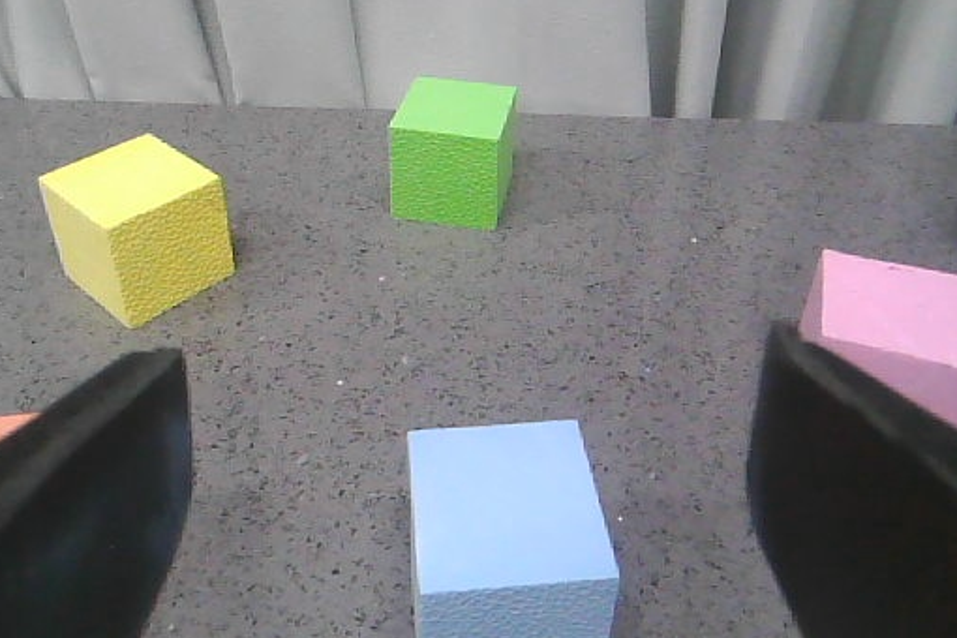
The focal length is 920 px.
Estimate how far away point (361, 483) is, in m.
0.370
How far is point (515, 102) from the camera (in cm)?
52.3
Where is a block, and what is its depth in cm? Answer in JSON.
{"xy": [515, 569], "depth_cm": 27.3}
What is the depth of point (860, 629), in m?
0.084
